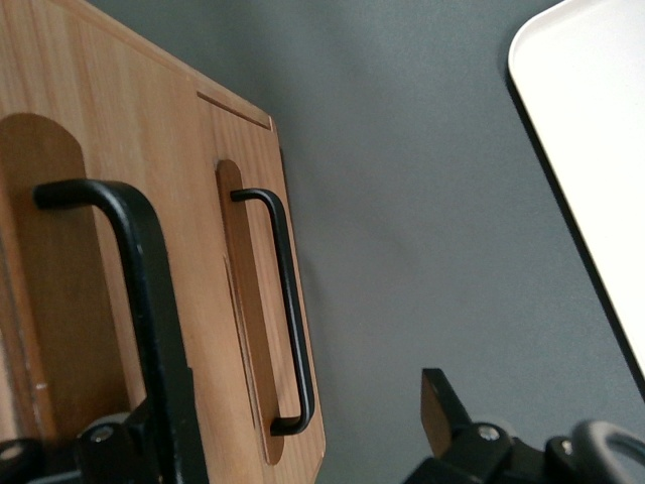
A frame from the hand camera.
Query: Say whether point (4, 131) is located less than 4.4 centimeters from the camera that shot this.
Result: No
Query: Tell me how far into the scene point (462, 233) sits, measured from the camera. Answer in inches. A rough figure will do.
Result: It's roughly 14 inches from the lens.
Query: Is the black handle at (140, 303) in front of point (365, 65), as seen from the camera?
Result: Yes
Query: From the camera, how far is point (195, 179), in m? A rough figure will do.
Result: About 0.21 meters from the camera.
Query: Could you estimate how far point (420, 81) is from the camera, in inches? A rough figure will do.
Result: It's about 14 inches away.
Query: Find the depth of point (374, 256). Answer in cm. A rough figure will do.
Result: Point (374, 256) sits about 37 centimeters away.
